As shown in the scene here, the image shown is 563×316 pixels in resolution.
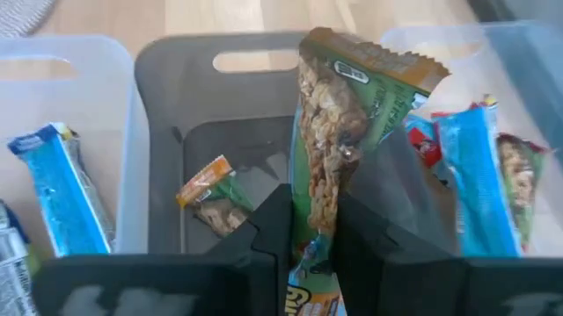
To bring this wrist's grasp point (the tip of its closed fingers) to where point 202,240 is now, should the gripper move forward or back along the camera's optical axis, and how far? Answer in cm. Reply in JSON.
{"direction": "forward", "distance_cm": 8.7}

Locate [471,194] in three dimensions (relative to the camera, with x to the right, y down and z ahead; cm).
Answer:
(11.8, 2.4, 17.4)

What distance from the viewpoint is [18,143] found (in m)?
0.189

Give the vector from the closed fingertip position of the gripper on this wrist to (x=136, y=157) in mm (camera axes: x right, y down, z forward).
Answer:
(-85, -18, 38)

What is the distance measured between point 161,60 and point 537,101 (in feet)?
1.109

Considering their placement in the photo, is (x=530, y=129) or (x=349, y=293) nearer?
(x=349, y=293)

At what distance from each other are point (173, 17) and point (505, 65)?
0.351m

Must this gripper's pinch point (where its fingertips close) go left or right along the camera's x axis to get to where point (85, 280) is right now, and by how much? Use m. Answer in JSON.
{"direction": "left", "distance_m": 0.033}

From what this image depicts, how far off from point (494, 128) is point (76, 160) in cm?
28.9

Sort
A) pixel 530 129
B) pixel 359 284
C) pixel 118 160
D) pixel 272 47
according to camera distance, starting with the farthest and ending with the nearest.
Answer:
1. pixel 530 129
2. pixel 118 160
3. pixel 272 47
4. pixel 359 284

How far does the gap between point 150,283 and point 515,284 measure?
4.3cm

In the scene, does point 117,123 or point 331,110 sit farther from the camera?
point 117,123

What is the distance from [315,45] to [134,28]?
0.254 m

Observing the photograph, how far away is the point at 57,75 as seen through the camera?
0.242 metres

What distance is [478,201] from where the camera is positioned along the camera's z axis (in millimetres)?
170

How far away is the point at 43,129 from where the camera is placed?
196 millimetres

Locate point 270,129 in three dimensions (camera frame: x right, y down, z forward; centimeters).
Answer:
(-0.8, -2.3, 23.8)

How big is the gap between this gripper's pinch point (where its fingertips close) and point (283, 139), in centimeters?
13.1

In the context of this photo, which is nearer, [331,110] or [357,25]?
[331,110]

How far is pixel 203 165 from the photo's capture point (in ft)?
0.716

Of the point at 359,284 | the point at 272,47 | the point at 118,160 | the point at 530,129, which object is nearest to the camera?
the point at 359,284

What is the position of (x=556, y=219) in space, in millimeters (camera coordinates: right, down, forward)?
(229, 52, 233)

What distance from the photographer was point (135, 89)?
6.07 inches

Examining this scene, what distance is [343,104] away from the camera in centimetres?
8.6

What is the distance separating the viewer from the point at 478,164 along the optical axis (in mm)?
178

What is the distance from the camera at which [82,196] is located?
0.177 metres

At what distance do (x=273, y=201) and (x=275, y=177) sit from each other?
0.130 metres
